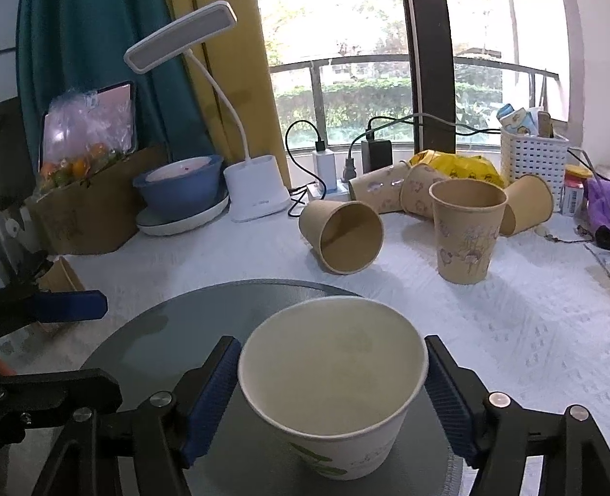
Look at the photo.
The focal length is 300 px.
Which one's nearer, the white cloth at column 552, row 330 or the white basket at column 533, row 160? The white cloth is nearer the lens.
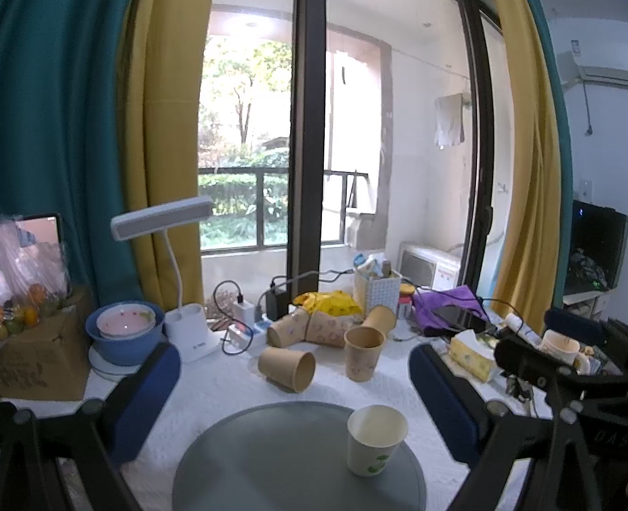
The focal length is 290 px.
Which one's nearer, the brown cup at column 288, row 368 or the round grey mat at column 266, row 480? The round grey mat is nearer the lens.
